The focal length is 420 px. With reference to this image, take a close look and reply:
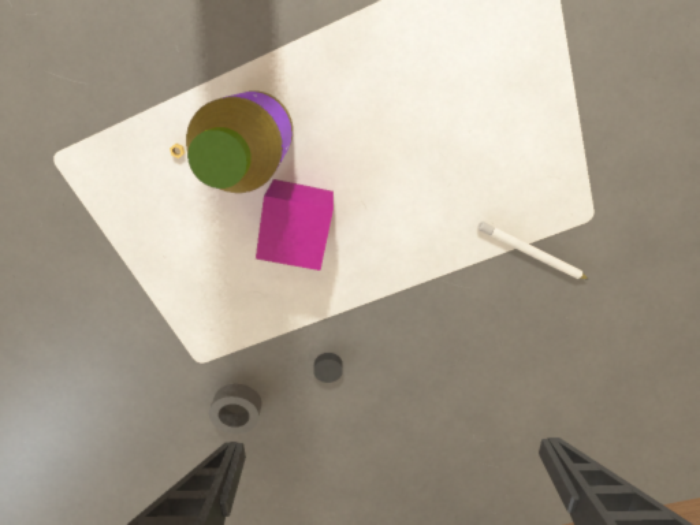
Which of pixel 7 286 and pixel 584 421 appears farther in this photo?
pixel 584 421

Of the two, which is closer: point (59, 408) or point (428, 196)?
point (428, 196)

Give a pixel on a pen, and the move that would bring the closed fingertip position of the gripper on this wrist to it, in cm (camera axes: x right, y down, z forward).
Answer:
(531, 250), offset (14.9, -6.4, 25.0)

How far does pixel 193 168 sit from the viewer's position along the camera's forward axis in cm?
21.6

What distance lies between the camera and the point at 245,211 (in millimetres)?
355

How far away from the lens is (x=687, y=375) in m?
0.449

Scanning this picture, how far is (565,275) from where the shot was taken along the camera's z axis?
0.392 m

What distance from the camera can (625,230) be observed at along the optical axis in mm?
375

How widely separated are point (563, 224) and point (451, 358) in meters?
0.169

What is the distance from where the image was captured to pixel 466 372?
43.8 centimetres

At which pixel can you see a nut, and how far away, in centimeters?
(174, 153), 32.9 centimeters

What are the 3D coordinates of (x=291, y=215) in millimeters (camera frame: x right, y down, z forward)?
(-43, -35, 305)

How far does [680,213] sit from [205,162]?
1.311 feet

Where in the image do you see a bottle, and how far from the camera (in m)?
(238,141), 0.212 m

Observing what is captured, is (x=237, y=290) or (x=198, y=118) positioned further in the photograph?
(x=237, y=290)

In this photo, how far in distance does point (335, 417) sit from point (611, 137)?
14.82 inches

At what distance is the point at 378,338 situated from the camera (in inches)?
16.38

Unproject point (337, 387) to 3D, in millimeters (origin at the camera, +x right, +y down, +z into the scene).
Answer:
(-14, 133, 441)

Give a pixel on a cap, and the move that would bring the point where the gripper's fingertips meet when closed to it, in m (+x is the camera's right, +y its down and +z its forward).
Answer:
[328,367], offset (-0.033, 0.051, 0.295)

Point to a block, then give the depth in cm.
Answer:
(294, 224), 30.8 cm

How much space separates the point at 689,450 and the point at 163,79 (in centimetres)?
68.3

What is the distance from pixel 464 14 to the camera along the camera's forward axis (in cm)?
29.8
